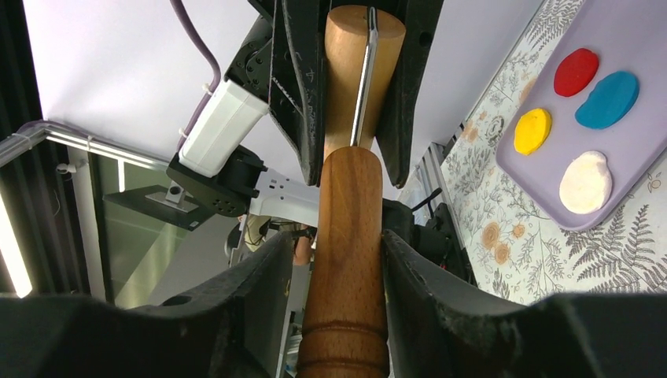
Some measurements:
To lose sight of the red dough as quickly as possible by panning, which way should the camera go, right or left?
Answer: left
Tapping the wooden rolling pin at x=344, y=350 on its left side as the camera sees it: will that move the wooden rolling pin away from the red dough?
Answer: no
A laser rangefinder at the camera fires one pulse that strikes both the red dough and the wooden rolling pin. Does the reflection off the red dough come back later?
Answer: yes
